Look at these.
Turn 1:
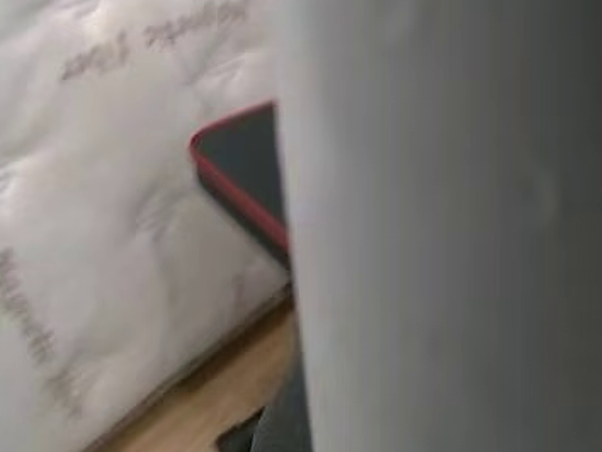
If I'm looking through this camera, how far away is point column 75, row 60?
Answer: ~63.6 cm
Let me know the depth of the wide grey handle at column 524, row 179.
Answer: ~6.1 cm
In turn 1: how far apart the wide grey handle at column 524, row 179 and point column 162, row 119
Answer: ~68.9 cm
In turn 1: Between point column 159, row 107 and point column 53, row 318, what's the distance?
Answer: ~23.6 cm
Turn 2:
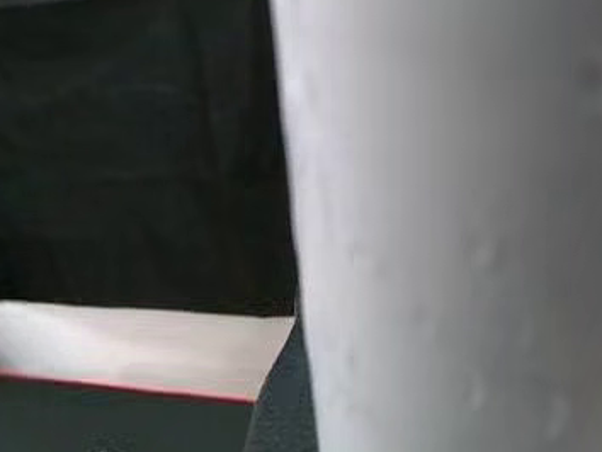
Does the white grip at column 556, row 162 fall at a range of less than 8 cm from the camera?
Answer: Yes
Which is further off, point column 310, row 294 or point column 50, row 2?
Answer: Point column 50, row 2
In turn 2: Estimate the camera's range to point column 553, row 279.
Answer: ~4.8 cm
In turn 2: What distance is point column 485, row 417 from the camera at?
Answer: ~5.4 cm
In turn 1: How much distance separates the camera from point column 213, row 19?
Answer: ~71.7 cm
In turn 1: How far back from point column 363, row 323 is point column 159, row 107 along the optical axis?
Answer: ~64.1 cm
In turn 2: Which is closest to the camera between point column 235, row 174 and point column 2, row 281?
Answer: Point column 235, row 174
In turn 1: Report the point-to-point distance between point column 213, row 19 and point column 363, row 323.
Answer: ~69.2 cm
